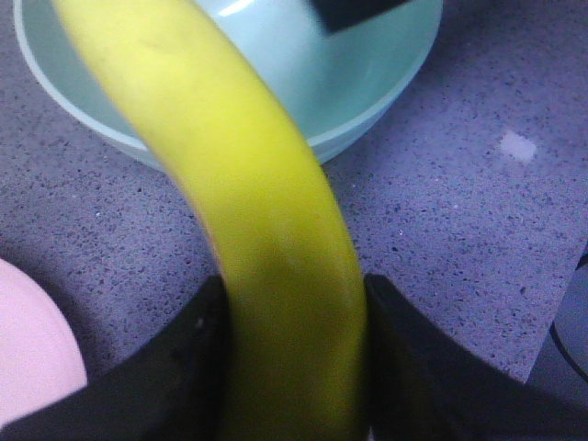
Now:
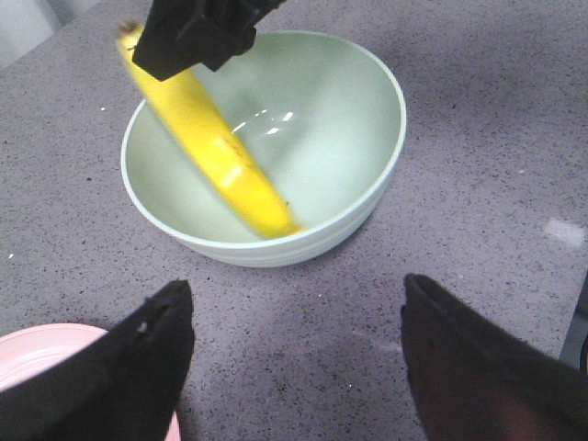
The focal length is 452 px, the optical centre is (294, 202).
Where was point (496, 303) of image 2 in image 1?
[494, 241]
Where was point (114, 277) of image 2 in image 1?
[11, 179]
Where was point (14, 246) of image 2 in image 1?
out of view
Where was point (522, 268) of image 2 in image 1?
[528, 201]
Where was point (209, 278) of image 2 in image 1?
[140, 190]
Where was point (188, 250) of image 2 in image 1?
[114, 151]
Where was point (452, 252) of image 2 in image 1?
[448, 176]
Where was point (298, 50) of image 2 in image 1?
out of view
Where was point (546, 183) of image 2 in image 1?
[568, 97]
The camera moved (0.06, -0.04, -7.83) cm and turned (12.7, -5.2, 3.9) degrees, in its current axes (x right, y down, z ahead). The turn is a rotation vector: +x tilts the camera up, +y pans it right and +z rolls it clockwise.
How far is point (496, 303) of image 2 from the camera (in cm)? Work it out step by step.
In image 1: (494, 241)
Lens distortion: small
Corrected for the turn = (494, 241) rotated by (-12.7, 5.2, -3.9) degrees = (561, 333)
Shift in x = 561 - 496 = 65 px
Pixels from centre = 561 - 294 = 267 px
Depth = (focal length * move right - pixels from centre * move ahead) / shift = (452 * 0.06 - 267 * (-7.83)) / 65 = (27.12 - (-2090.61)) / 65 = 2117.73 / 65 = 32.6 cm
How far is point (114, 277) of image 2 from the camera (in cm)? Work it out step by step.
In image 1: (11, 179)
Lens distortion: small
Corrected for the turn = (11, 179) rotated by (-12.7, 5.2, -3.9) degrees = (63, 296)
Shift in x = 63 - 114 = -51 px
Pixels from centre = 63 - 294 = -231 px
Depth = (focal length * move right - pixels from centre * move ahead) / shift = (452 * 0.06 - (-231) * (-7.83)) / (-51) = (27.12 - 1808.73) / (-51) = -1781.61 / (-51) = 34.9 cm
